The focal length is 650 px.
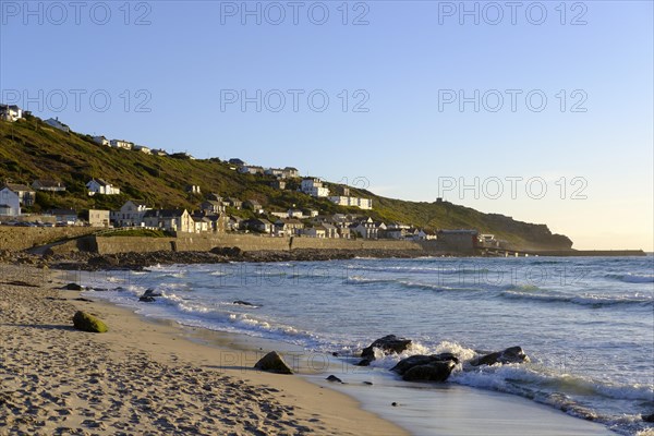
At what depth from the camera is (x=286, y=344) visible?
1719cm

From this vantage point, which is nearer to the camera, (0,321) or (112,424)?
(112,424)

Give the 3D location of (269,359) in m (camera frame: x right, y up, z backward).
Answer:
(-1.13, -2.79, -12.87)

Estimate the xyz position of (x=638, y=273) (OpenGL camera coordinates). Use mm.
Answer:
(31893, -5641, -66750)

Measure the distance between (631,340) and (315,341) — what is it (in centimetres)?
908

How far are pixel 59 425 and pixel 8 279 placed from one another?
29.2m

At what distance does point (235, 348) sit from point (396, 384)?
5.01 metres

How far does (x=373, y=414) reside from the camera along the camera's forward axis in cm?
952

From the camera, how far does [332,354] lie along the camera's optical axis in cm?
1565

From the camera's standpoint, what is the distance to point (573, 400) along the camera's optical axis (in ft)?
36.9

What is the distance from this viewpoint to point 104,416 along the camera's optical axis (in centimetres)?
729

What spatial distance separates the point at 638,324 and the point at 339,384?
1539 cm

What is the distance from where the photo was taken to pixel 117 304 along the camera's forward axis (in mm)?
25844

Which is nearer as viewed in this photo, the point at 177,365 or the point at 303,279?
the point at 177,365

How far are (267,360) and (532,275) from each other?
51634mm

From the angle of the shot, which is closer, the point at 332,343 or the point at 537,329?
the point at 332,343

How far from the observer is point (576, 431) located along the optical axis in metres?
9.22

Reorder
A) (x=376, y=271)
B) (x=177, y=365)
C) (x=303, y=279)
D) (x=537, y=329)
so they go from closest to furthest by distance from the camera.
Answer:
(x=177, y=365)
(x=537, y=329)
(x=303, y=279)
(x=376, y=271)

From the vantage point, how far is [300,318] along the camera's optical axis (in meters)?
23.5

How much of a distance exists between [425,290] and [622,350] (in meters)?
22.3

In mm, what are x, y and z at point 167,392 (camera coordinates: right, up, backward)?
(-2235, -2449, -9117)

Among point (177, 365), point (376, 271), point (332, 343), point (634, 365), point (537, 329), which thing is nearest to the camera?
point (177, 365)

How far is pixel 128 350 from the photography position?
43.1 ft
